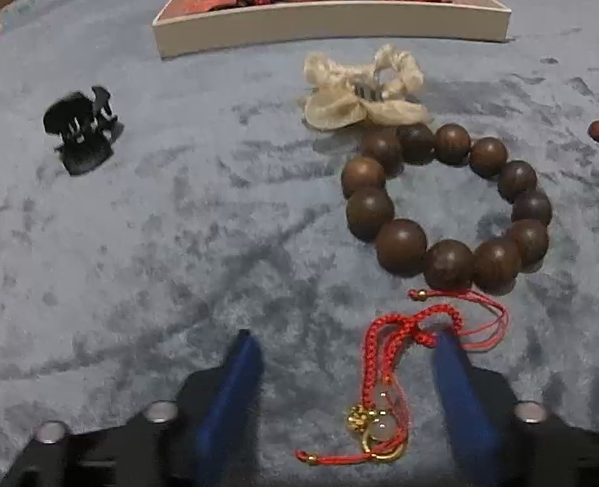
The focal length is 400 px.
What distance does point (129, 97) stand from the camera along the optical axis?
0.264 metres

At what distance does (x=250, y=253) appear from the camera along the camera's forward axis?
15.5 centimetres

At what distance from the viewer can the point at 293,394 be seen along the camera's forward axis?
0.388 ft

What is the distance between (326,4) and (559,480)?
1.105ft

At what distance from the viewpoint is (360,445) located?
0.344 feet

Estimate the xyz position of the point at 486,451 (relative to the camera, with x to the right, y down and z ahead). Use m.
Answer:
(0.036, 0.042, 0.064)

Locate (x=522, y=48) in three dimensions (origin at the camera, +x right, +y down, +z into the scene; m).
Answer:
(0.211, -0.189, 0.305)

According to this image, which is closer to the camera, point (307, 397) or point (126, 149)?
point (307, 397)

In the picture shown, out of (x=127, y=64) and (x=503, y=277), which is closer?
(x=503, y=277)

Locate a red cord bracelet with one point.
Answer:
(370, 362)

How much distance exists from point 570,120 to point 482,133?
85mm

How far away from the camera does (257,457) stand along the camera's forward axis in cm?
10.5

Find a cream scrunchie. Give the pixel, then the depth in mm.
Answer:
(363, 95), 191 mm

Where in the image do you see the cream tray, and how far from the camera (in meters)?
[331,28], 0.302 meters

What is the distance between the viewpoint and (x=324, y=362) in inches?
4.90

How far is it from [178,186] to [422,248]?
117 millimetres

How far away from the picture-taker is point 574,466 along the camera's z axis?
0.051 m

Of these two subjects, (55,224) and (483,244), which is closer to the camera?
(483,244)

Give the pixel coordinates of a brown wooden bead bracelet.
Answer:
(443, 208)

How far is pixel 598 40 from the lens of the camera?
1.061ft

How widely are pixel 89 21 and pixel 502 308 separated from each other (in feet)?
2.089
